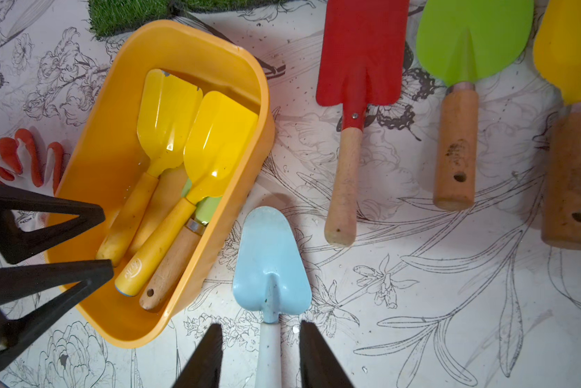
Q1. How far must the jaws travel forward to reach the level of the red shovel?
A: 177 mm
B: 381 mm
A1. A

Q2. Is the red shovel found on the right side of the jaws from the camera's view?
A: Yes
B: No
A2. A

